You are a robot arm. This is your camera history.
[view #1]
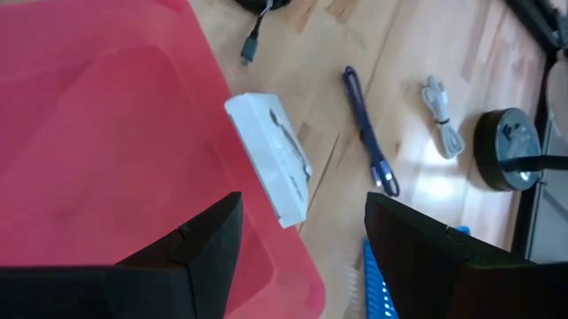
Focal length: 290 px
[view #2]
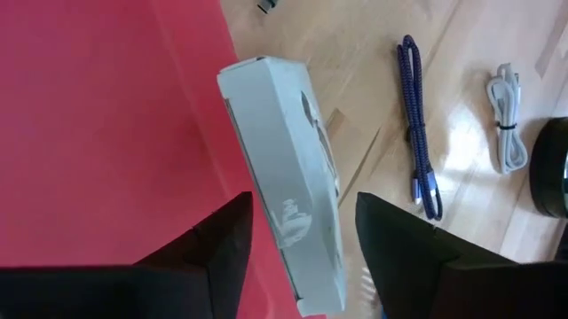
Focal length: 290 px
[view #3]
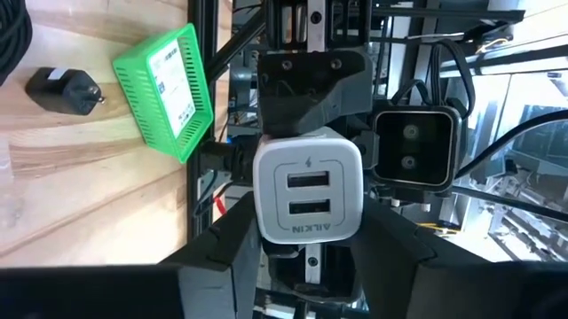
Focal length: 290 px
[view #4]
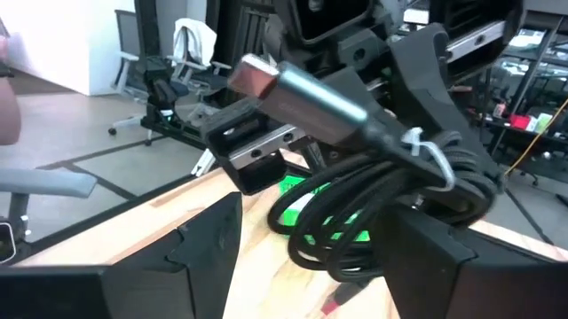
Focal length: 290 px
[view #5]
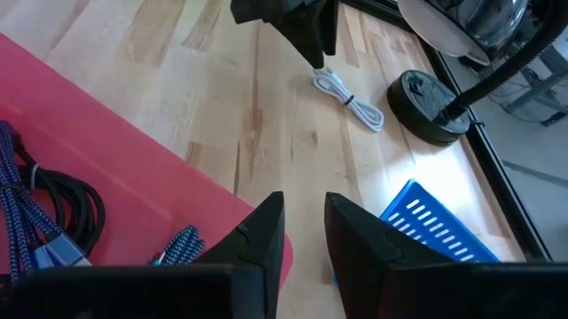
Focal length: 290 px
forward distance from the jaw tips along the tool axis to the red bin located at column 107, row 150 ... 91 mm
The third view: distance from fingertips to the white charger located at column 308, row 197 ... 25 mm
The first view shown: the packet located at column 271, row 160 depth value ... 171 mm
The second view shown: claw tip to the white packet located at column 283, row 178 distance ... 29 mm
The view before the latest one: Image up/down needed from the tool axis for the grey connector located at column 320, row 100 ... up
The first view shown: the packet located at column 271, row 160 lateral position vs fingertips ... 17 mm to the left
